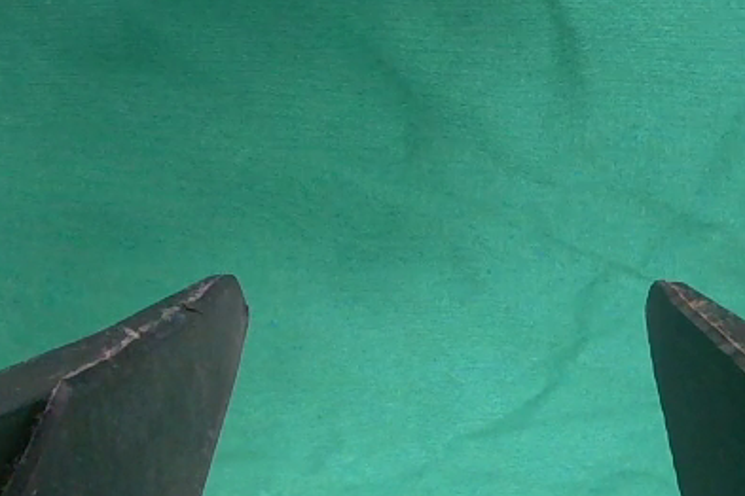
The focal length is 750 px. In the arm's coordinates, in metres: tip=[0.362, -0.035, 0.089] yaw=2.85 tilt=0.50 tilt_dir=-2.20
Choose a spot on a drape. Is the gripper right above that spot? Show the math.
Drape: at (446, 36)
Where the gripper would land: (407, 168)
Gap right in the image ≈ 0.012 m
Gap up in the image ≈ 0.038 m
Image right, in the arm's axes = (cos(yaw), sin(yaw)) = (cos(2.85), sin(2.85)) = (-0.958, 0.287)
Image up, in the arm's axes = (-sin(yaw), cos(yaw)) = (-0.287, -0.958)
Move = gap right × image right + gap up × image up = 0.012 × (-0.958, 0.287) + 0.038 × (-0.287, -0.958) = (-0.022, -0.033) m
Goal = tip + move = (0.362, -0.035) + (-0.022, -0.033) = (0.340, -0.068) m
Length of the move = √((-0.022)² + (-0.033)²) = 0.040 m
Lined up (within 0.02 m)? 0.040 ≥ 0.02, so no
